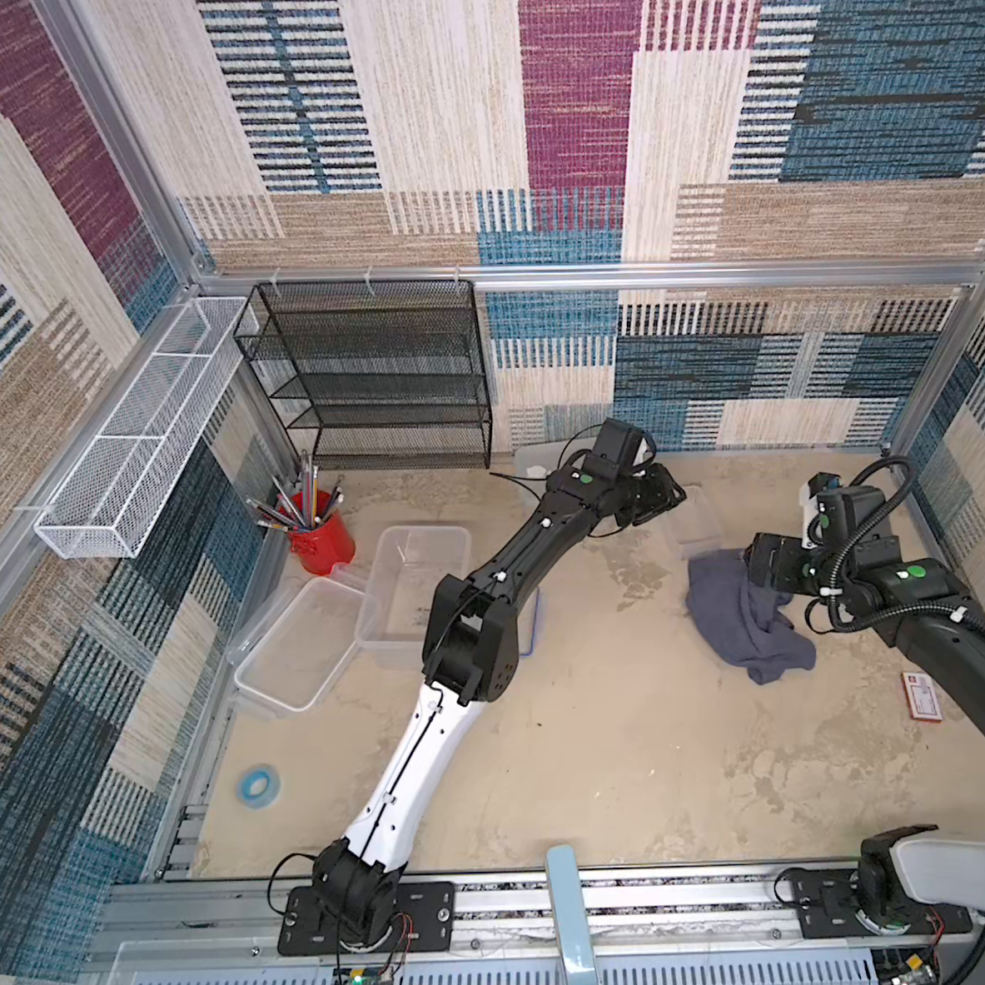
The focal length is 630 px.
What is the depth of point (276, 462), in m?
1.22
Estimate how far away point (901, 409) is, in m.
1.19
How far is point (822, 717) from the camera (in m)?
0.91
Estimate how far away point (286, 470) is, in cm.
123.5
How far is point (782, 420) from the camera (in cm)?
121.8
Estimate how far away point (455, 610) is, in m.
0.66
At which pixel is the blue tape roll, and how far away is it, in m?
(258, 787), 0.847 m
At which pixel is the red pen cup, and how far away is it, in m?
(321, 545), 1.005 m
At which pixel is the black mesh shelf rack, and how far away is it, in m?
(373, 384), 1.137 m
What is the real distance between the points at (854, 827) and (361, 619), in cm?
71.5
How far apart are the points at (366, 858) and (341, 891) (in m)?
0.04
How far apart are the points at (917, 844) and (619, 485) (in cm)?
52.5
